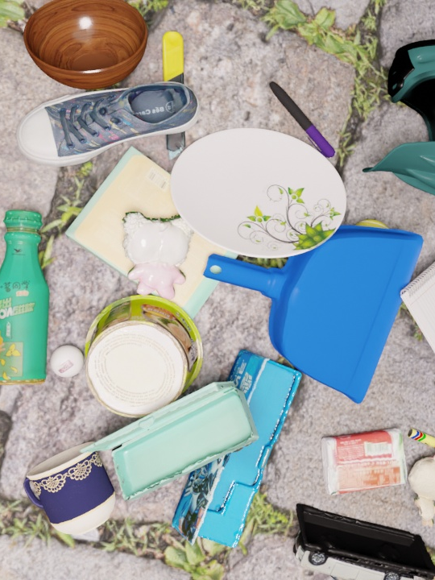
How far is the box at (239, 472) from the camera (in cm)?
93.5
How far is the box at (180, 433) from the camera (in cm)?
85.7
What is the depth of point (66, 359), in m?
0.900
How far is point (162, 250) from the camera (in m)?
0.893
